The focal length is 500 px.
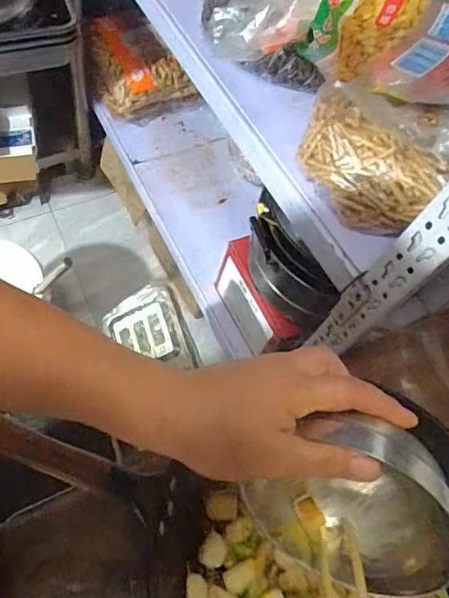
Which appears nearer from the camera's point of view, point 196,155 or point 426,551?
point 426,551

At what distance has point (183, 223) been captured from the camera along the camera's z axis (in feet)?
4.371

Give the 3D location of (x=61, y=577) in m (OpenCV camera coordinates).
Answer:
(-0.182, 0.301, 0.563)

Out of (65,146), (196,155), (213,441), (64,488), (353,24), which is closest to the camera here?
(213,441)

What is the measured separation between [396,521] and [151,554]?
0.304m

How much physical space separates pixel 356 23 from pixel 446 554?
439mm

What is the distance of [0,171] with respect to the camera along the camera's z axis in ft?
4.432

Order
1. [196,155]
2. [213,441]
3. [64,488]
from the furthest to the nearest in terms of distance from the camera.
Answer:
[196,155] → [64,488] → [213,441]

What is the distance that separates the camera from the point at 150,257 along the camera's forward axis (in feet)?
5.192

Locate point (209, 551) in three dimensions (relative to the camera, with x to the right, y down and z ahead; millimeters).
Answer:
(-18, 233, 499)

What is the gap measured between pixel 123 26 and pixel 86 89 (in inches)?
9.16

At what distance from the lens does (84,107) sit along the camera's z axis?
1462mm

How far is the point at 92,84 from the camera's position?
1381 millimetres

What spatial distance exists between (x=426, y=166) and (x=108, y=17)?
1.037 metres

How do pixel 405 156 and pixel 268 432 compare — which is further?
pixel 405 156

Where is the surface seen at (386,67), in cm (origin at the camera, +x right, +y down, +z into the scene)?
(17.1, -25.2, 53.7)

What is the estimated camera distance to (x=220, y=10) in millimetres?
615

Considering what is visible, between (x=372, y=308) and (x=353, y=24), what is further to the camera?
(x=372, y=308)

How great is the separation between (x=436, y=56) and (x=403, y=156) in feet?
0.435

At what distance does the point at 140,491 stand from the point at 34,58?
2.997 feet

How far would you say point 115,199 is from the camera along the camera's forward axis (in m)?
1.700

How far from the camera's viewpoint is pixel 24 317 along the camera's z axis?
12.52 inches

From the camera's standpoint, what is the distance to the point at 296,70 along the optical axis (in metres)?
0.729
